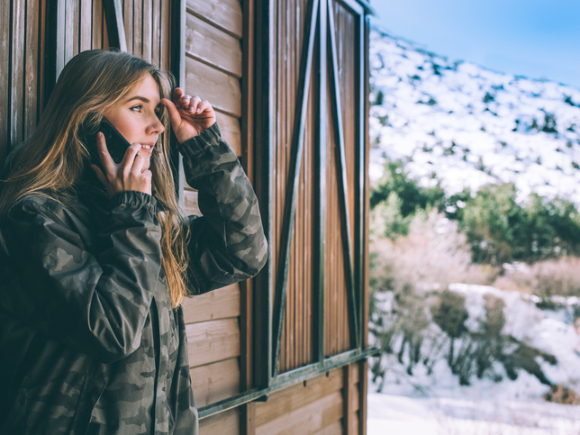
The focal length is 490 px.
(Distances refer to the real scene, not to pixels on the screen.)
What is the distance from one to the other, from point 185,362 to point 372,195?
16865mm

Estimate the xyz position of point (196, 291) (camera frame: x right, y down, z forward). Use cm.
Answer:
(-34, 27, 180)

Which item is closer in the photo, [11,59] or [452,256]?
[11,59]

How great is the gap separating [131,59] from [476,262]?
14.8 m

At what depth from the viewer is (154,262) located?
1.28 metres

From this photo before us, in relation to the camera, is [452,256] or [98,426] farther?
[452,256]

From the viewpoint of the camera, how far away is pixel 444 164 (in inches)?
936

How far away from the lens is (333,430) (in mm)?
3967

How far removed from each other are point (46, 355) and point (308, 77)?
274cm

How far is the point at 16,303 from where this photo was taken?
123 cm

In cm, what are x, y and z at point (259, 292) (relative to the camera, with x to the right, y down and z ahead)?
(-18, 45, 293)

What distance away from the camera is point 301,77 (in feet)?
11.3

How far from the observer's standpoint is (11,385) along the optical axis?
4.11 ft

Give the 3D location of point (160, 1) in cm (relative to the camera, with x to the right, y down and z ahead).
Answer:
(-61, -102, 231)

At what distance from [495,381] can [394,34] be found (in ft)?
83.5

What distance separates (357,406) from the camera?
4.40 metres

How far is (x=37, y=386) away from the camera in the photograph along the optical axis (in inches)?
47.0

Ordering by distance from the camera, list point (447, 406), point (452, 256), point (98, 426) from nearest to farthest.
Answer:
point (98, 426) → point (447, 406) → point (452, 256)

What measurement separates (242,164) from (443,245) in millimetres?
12025

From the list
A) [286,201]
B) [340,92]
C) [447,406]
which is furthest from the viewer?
[447,406]

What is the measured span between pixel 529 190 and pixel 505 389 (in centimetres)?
1073

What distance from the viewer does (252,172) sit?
293cm

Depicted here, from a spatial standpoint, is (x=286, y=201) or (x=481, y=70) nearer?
(x=286, y=201)
